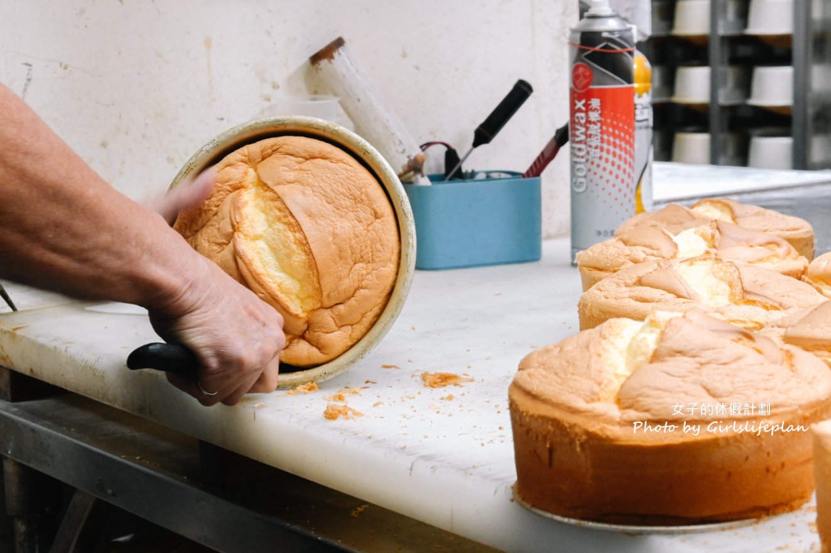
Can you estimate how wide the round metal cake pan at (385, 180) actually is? 184 mm
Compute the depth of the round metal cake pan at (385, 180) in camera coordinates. 1169 mm
